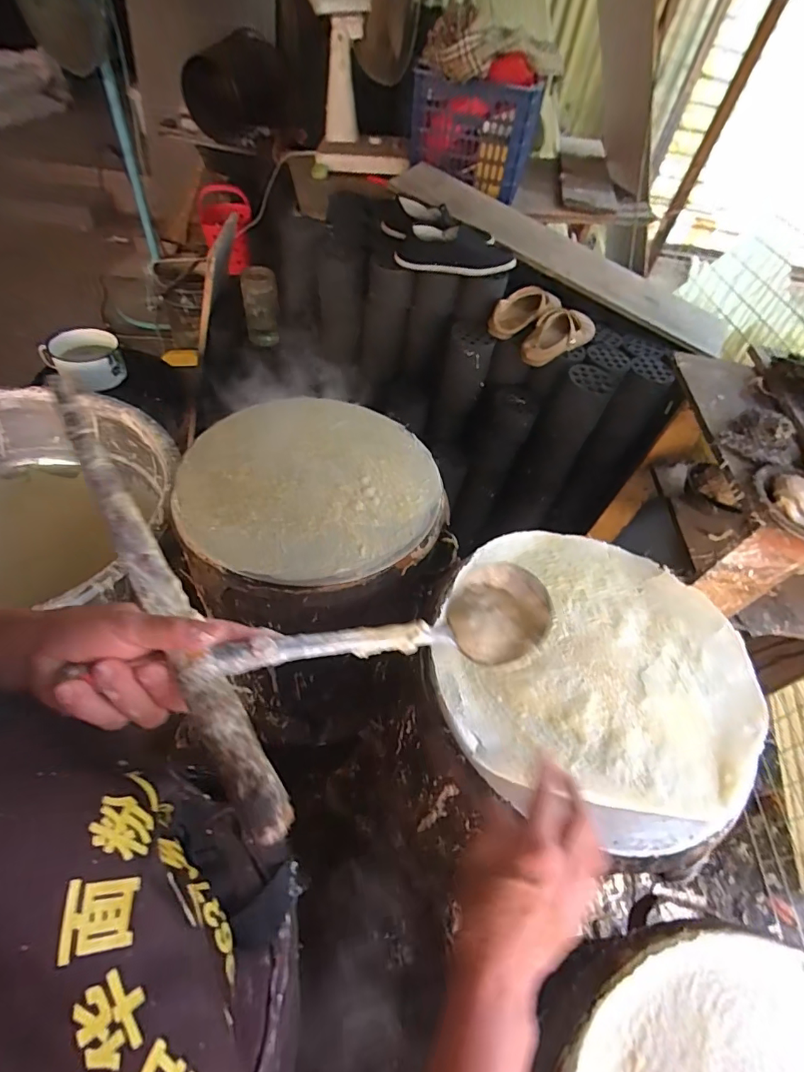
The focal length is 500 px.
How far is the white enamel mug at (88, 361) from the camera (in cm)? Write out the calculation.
Edges: (42, 360), (124, 360)
True size ≈ 19.5 cm
Size in the image = 124 − 42 = 82 px
Distance from the camera = focal length × true size ÷ size in the image = 500 × 19.5 ÷ 82 = 118.9 cm
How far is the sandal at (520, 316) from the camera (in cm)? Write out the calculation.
Edges: (488, 332), (552, 294)
True size ≈ 16.5 cm
Size in the image = √((552 − 488)² + (332 − 294)²) = 74 px
Distance from the camera = focal length × true size ÷ size in the image = 500 × 16.5 ÷ 74 = 111.5 cm
